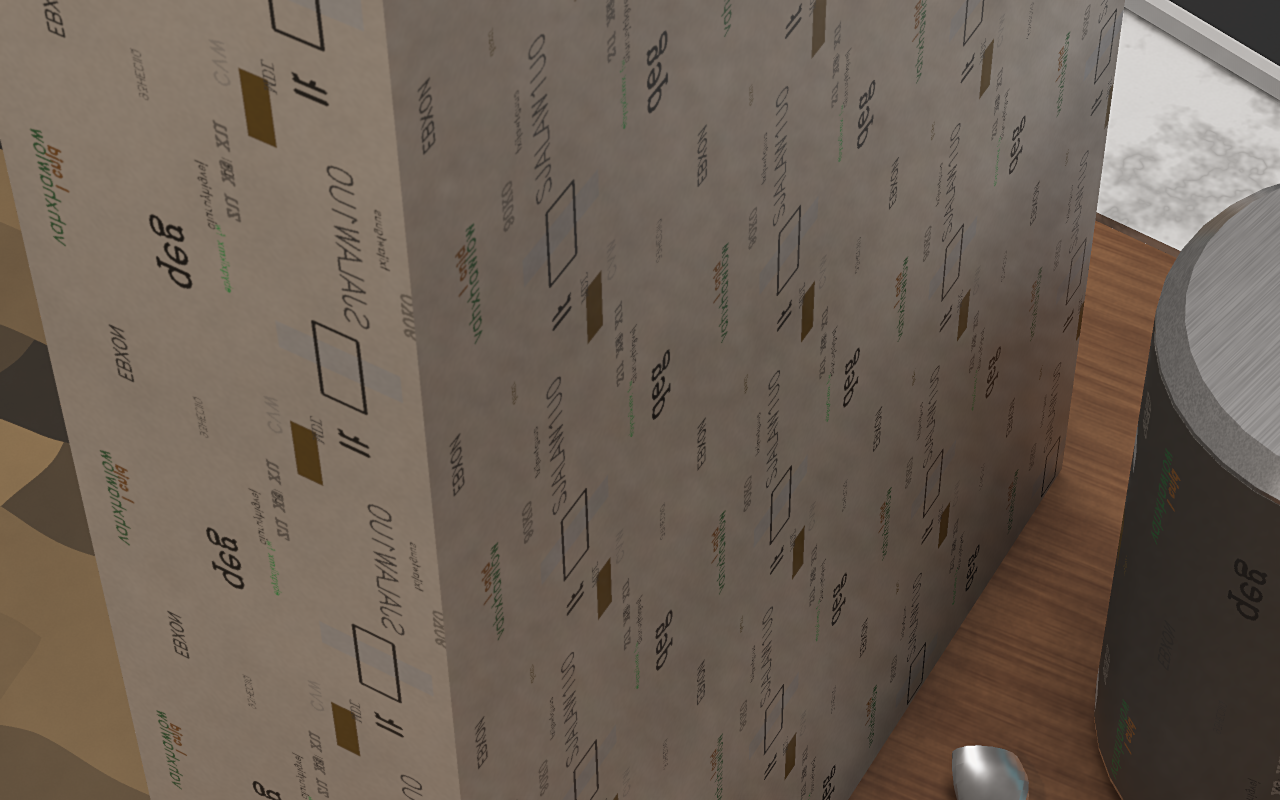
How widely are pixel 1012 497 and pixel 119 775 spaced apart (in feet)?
2.845

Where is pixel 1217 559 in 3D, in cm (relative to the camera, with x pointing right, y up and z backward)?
(8.8, -2.4, -50.9)

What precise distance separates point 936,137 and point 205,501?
135 mm

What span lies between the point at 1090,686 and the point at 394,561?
0.248 metres

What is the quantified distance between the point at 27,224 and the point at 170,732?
0.311 ft

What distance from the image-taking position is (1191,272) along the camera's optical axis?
1.681 feet

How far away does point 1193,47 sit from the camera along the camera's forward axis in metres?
0.694

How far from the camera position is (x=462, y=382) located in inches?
14.05

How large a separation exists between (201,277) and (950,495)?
23.0cm

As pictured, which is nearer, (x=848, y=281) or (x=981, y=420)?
(x=848, y=281)

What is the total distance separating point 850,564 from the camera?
52.2 cm

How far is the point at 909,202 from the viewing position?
47.5cm

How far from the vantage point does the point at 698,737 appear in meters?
0.486

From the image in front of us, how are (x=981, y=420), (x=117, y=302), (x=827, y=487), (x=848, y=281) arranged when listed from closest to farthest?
(x=117, y=302)
(x=848, y=281)
(x=827, y=487)
(x=981, y=420)

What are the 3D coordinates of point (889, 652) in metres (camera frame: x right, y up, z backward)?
(0.042, -0.043, -0.566)

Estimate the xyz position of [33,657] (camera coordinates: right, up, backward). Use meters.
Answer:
(-0.262, -0.111, -1.447)

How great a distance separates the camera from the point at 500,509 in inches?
15.00

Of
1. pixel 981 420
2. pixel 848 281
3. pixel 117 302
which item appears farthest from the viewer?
pixel 981 420

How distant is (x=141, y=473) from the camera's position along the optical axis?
1.288 ft

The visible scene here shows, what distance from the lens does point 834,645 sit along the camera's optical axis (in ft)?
1.748

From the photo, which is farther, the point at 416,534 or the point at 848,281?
the point at 848,281

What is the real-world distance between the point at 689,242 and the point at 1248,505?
130mm
